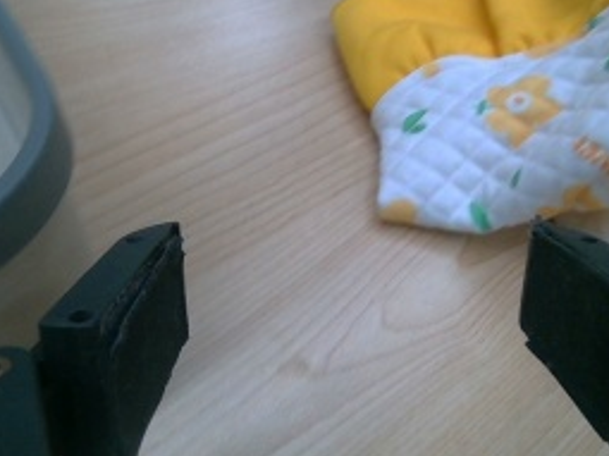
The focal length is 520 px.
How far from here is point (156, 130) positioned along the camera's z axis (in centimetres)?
23.2

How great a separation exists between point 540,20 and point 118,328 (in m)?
0.223

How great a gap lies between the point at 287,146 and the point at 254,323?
86 millimetres

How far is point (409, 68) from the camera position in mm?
224

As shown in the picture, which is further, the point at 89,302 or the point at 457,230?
the point at 457,230

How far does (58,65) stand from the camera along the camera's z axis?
251 mm

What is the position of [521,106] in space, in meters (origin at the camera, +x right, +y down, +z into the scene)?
(0.082, -0.046, 0.196)

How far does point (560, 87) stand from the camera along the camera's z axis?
0.193m

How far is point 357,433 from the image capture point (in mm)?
167

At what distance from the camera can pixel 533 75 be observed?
0.202m

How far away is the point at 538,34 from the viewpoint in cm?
22.0

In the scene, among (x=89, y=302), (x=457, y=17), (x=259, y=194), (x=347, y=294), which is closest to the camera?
(x=89, y=302)

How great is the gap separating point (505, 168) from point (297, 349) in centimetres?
10.1

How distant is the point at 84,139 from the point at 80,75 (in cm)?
4.4

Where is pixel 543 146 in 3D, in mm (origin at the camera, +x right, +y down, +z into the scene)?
(83, -28, 181)

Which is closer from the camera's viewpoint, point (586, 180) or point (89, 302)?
point (89, 302)

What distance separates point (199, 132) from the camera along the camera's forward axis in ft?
0.766

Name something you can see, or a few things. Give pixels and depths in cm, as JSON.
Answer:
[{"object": "bin", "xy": [22, 196], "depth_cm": 10.2}, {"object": "cloth", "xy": [545, 120], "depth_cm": 19.2}]
